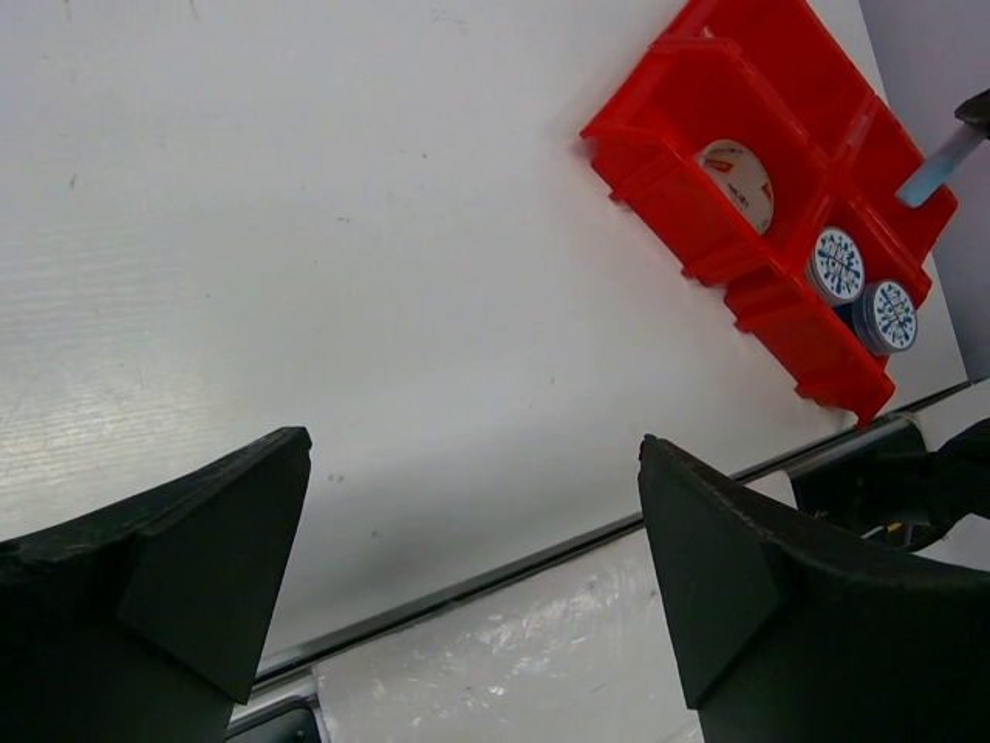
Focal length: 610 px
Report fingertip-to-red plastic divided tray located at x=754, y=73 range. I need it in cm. 45 cm
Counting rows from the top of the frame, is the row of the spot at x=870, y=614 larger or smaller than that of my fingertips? larger
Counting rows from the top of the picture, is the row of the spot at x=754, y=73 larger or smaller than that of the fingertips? smaller
